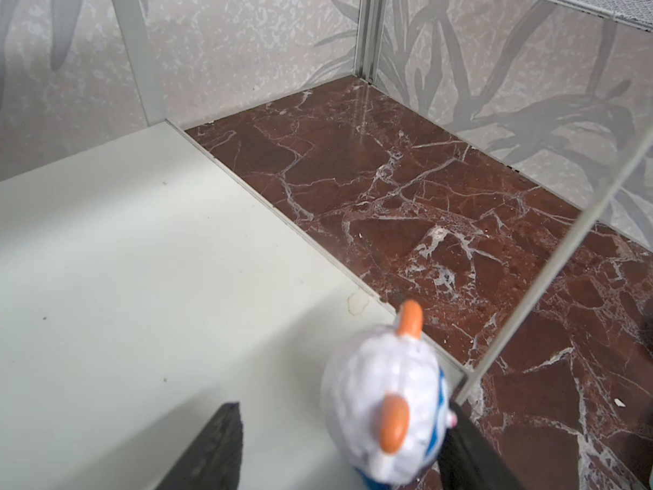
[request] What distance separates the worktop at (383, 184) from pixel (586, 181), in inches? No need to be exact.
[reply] 11
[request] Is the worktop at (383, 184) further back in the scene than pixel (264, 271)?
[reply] Yep
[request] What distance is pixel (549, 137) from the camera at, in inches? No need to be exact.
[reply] 19
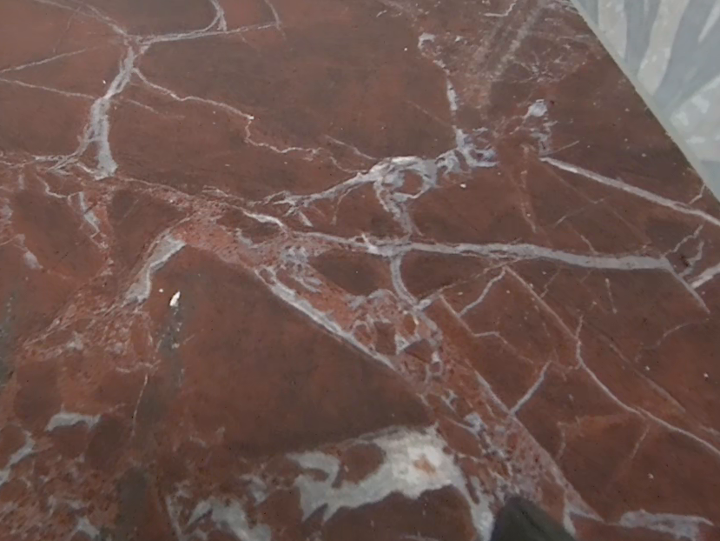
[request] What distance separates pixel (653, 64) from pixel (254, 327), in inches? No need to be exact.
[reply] 14
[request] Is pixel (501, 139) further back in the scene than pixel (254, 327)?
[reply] Yep
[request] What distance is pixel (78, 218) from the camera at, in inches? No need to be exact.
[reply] 8
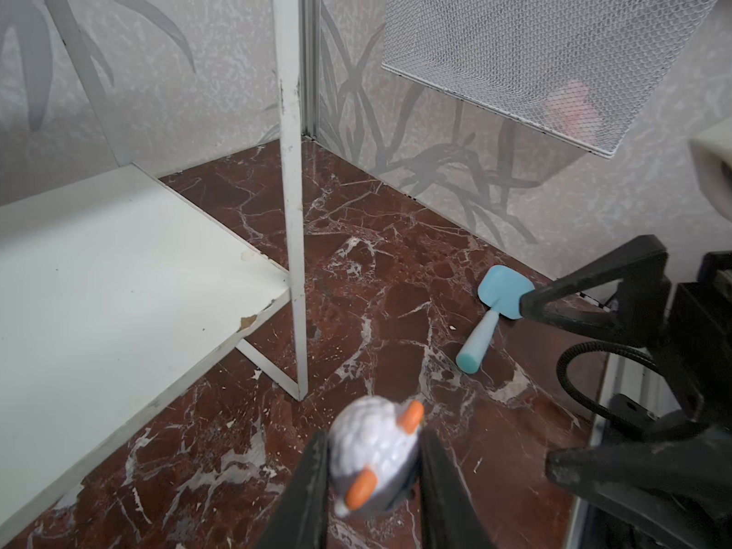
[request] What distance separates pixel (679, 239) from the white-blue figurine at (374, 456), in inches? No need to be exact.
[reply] 22
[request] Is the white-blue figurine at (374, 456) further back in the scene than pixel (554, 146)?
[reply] Nope
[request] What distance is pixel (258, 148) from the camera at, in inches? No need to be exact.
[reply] 26
